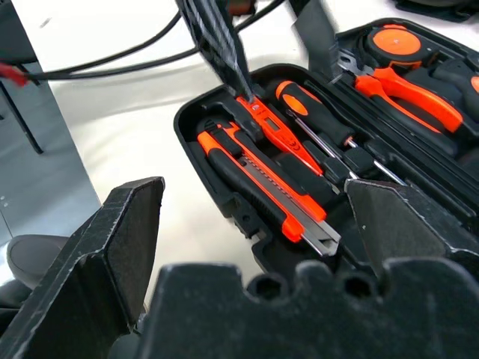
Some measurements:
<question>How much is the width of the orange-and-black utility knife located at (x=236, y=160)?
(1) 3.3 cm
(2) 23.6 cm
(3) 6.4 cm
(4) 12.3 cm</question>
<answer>(1)</answer>
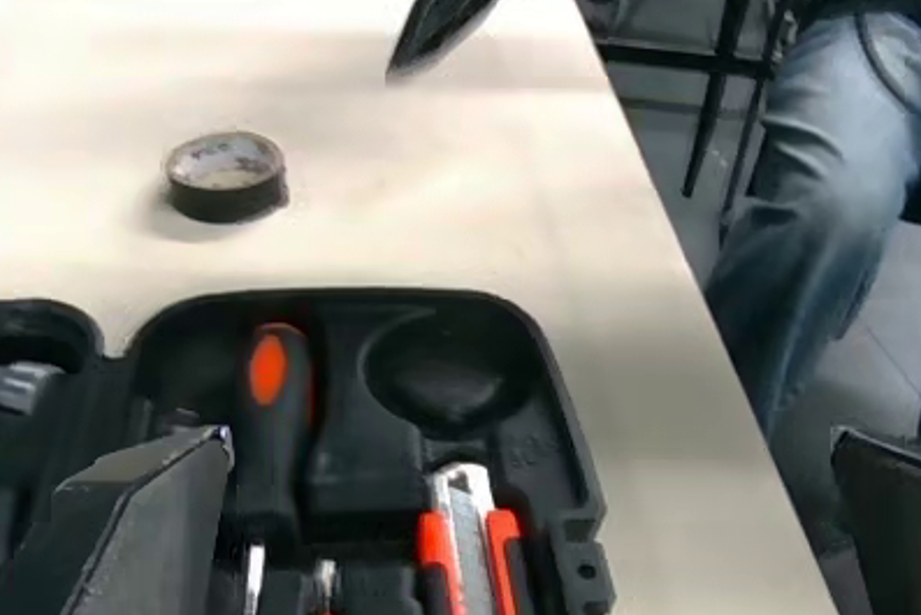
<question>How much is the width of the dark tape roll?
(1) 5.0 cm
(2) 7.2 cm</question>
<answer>(1)</answer>
